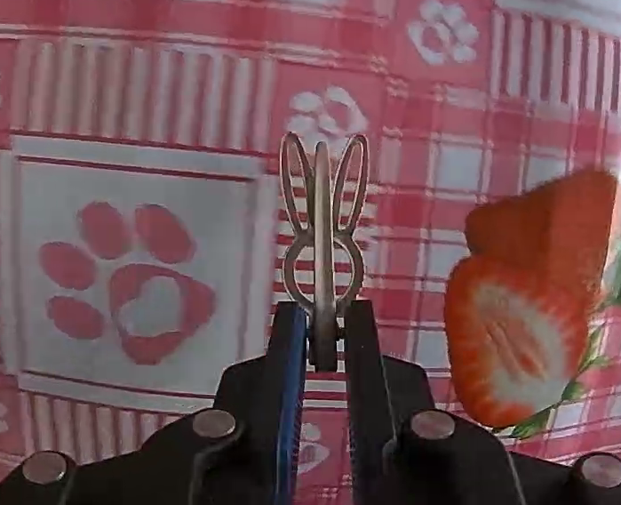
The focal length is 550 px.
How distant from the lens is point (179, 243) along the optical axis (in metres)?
0.141

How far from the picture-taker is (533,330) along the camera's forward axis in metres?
0.160

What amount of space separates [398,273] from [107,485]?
0.328 feet

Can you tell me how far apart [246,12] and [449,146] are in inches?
2.58

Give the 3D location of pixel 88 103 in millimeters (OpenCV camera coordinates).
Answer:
(-58, -37, 130)

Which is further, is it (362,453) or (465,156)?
(465,156)

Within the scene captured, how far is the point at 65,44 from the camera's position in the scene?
0.125 metres

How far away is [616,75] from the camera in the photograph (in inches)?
5.76

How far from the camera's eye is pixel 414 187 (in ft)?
0.479

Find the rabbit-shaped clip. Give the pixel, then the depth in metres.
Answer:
[323, 223], 0.126 metres

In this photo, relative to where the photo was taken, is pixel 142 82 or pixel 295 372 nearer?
pixel 295 372

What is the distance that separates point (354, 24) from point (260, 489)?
113mm

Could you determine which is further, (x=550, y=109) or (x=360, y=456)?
(x=550, y=109)

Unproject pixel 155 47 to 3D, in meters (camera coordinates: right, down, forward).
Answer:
(-0.040, -0.051, 0.129)

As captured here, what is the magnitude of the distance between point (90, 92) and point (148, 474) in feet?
0.328

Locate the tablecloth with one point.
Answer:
(144, 68)

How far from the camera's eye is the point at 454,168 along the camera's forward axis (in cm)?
14.6

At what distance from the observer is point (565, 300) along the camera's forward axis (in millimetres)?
159

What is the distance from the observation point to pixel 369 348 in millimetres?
102
